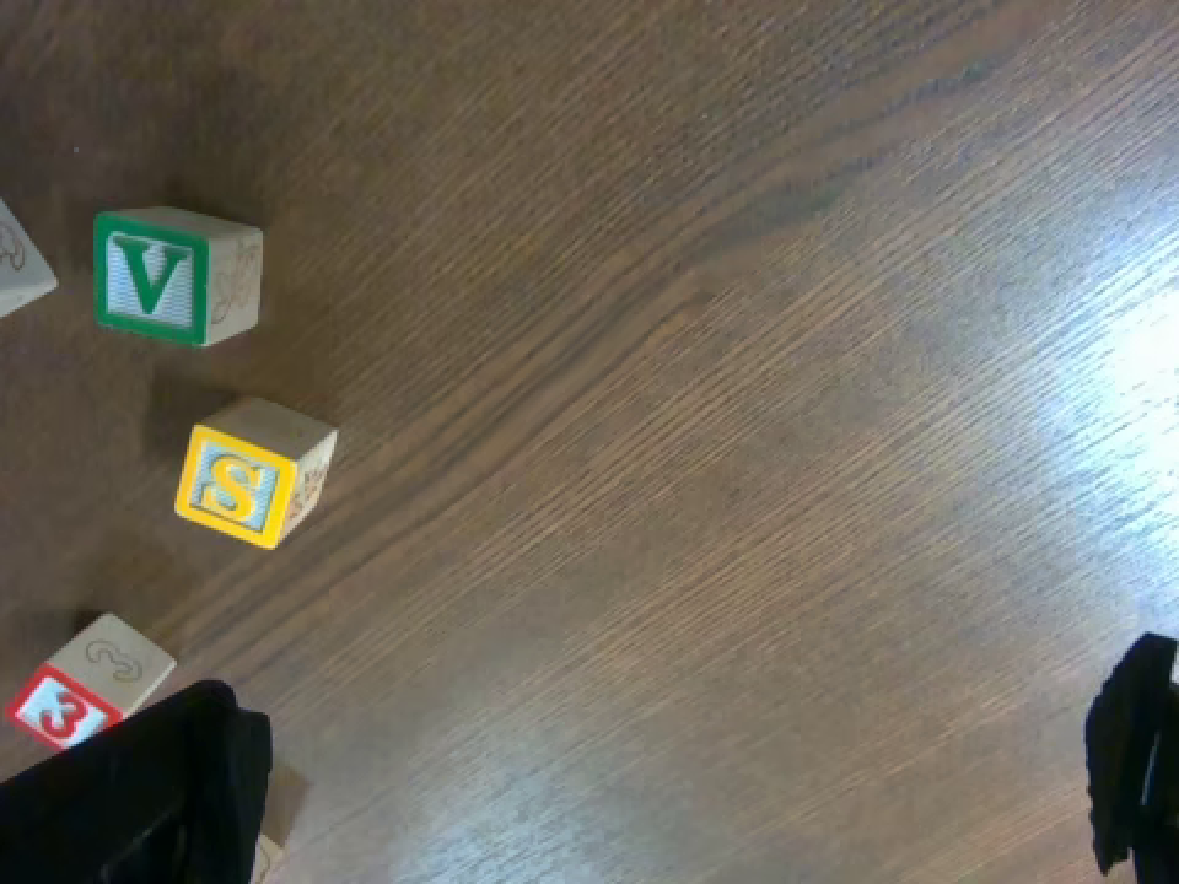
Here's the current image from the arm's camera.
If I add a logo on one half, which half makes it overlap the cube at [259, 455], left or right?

Left

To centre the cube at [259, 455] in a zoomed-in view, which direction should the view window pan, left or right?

Left

